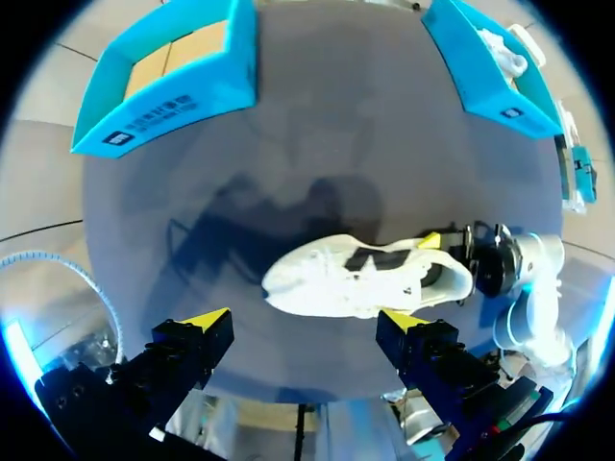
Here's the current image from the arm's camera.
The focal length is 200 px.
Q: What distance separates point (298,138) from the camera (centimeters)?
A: ~28.4 cm.
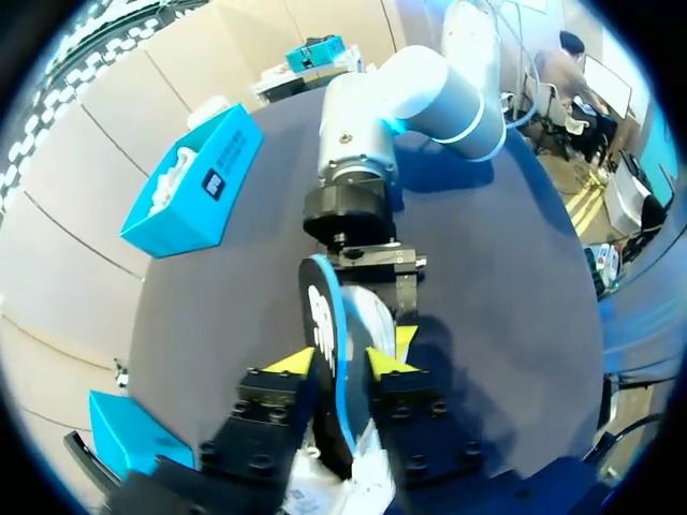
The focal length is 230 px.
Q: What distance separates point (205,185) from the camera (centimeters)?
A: ~36.3 cm.
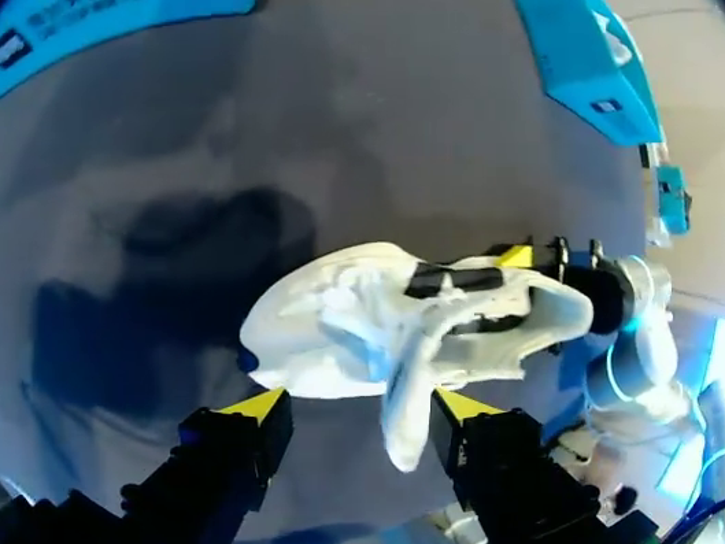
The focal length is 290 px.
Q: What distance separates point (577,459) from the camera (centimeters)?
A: ~113.8 cm.
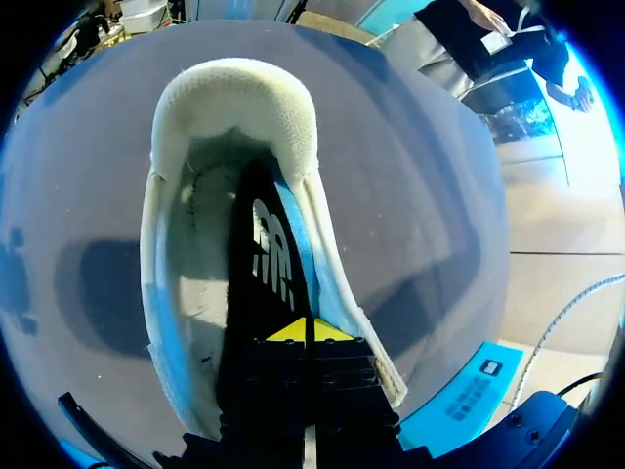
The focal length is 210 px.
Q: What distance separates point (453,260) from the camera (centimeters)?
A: ~26.1 cm.
